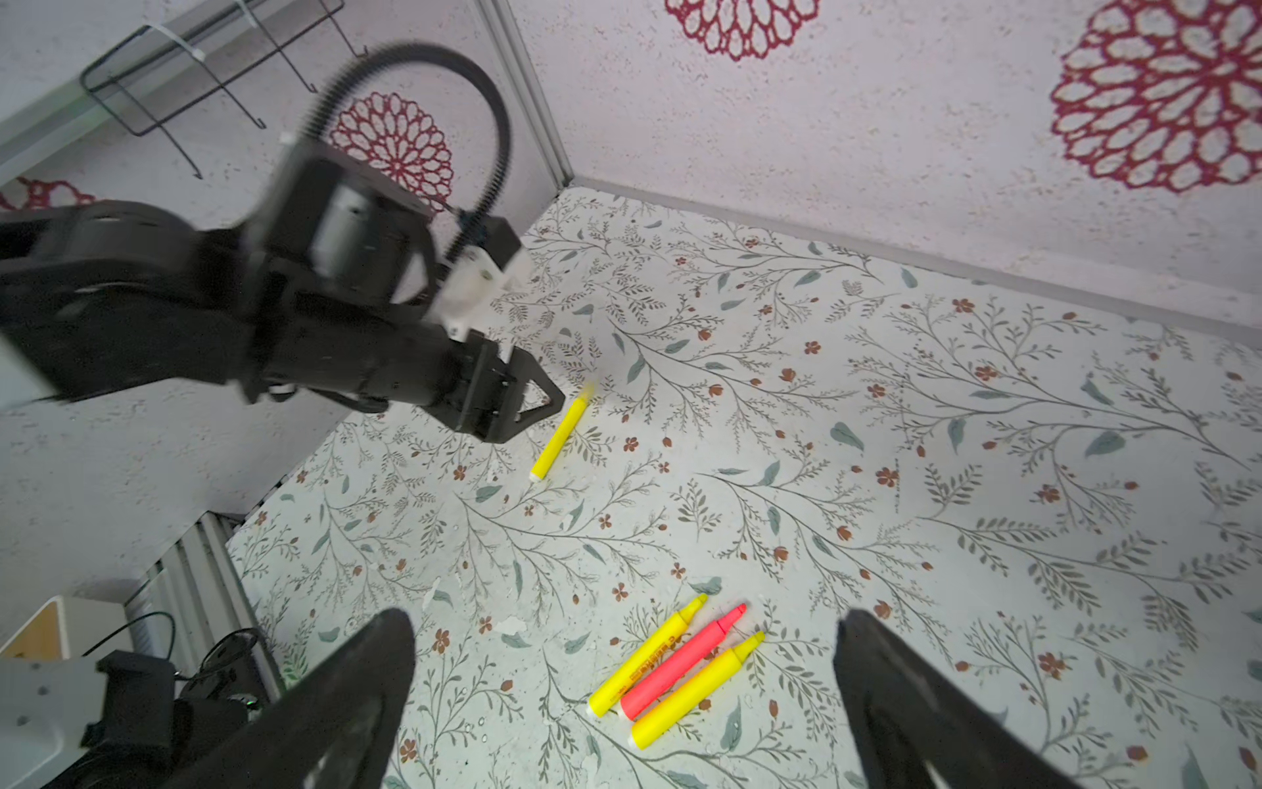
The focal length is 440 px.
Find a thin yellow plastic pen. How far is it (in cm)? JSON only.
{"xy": [585, 396], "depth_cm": 51.8}
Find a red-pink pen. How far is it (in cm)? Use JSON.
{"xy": [651, 688], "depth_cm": 33.5}
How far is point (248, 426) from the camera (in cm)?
60.8
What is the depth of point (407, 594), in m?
0.45
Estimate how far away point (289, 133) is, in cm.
52.7
